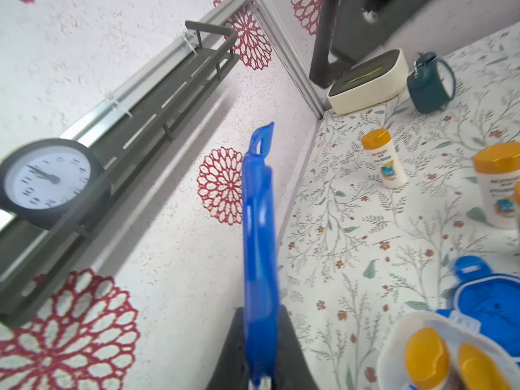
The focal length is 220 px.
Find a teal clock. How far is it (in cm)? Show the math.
Position in the image: (431, 83)
Opposite edges: (423, 54), (439, 109)
Apparent span = sqrt((439 - 423)^2 + (109 - 54)^2) = 57 px
Real span: about 10.9 cm
Distance from the camera = focal length * real span / apparent span = 220 * 10.9 / 57 = 42.1 cm
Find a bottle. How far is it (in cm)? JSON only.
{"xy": [505, 161], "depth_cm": 22.2}
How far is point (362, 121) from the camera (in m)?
0.62
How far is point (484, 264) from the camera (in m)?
0.27
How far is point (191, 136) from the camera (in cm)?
44.5
